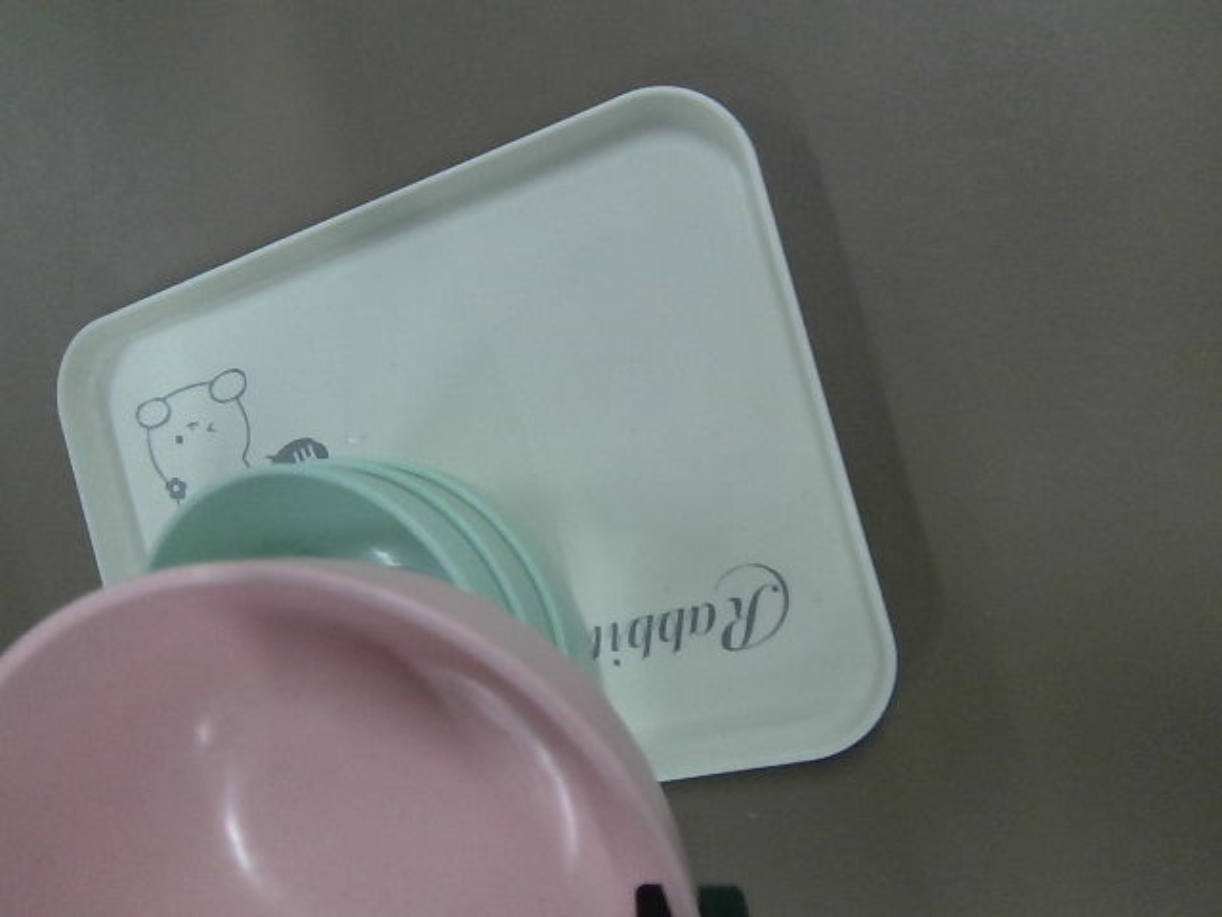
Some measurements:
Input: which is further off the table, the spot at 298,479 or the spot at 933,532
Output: spot at 298,479
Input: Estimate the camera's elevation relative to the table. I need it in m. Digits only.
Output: 0.288
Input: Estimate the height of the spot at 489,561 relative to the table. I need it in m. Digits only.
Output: 0.074
